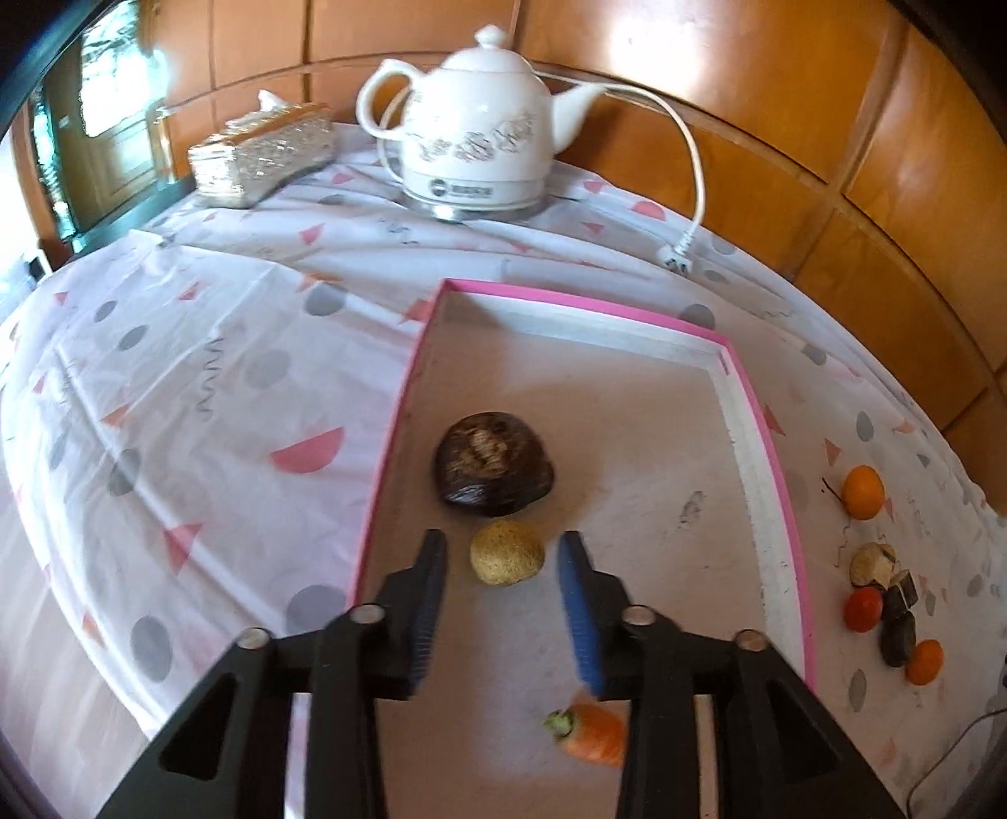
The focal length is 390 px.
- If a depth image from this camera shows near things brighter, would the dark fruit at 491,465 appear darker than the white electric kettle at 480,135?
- no
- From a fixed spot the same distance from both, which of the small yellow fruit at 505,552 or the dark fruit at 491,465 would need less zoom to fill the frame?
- the dark fruit
